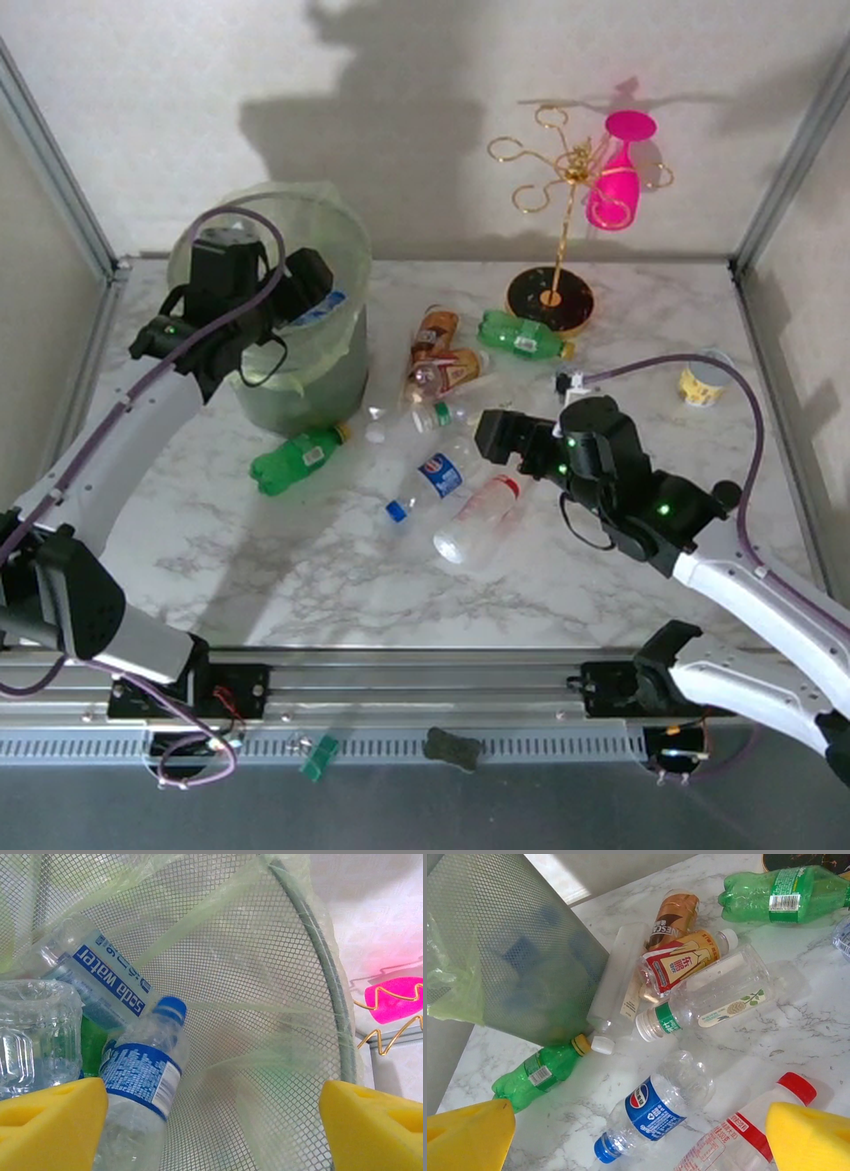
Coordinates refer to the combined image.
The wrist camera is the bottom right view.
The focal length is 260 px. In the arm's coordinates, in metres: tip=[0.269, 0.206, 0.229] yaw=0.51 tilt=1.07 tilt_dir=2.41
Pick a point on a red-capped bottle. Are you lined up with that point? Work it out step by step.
Red-capped bottle: at (744, 1131)
Going straight down, the gripper lands at: (743, 1148)
Gap right in the picture ≈ 0.004 m
Gap up in the picture ≈ 0.013 m
Picture right, in the arm's axes = (cos(yaw), sin(yaw)) = (cos(0.51), sin(0.51)) = (0.873, 0.488)
Picture up, in the arm's axes = (-sin(yaw), cos(yaw)) = (-0.488, 0.873)
Move = gap right × picture right + gap up × picture up = 0.004 × (0.873, 0.488) + 0.013 × (-0.488, 0.873) = (-0.003, 0.013) m
Target = tip + move = (0.269, 0.206) + (-0.003, 0.013) = (0.266, 0.219) m
Length of the move = √((-0.003)² + 0.013²) = 0.013 m
Lined up (within 0.02 m)? 0.013 < 0.02, so yes
